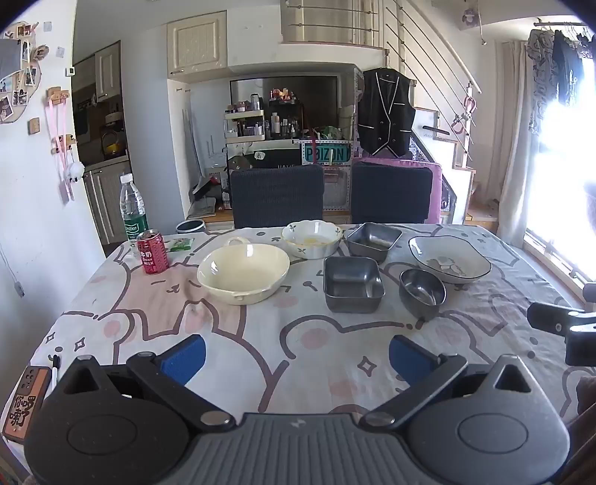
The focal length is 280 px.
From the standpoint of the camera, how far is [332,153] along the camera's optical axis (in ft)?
6.83

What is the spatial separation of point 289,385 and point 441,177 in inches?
97.05

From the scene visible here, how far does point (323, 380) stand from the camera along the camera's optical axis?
36.9 cm

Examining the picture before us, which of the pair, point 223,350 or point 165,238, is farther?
point 165,238

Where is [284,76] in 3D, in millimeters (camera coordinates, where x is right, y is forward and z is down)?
(-114, 2054, -1761)

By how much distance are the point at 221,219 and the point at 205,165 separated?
2.271ft

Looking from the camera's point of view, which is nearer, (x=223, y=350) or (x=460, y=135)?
(x=223, y=350)

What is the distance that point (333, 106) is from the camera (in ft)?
7.43

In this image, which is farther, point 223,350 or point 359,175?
point 359,175

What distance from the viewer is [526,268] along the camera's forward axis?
1.923 ft

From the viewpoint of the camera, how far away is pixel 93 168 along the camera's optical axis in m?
1.95

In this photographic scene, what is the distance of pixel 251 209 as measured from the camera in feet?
3.77

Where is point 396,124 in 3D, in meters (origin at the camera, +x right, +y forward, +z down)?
(0.787, 1.871, -1.167)

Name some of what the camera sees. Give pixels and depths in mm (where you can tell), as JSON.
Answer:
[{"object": "vest", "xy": [385, 111], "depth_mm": 1824}, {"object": "shelf", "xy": [244, 124], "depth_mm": 2053}, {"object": "stair railing", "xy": [428, 67], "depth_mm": 1648}, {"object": "water bottle", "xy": [132, 208]}, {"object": "table", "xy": [111, 298], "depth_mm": 530}, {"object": "red can", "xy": [151, 252], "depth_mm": 588}]

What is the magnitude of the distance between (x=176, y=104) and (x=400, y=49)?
1.91 meters

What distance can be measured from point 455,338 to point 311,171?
90.0 cm

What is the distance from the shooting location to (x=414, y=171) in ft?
3.73

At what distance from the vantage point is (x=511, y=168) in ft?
7.01
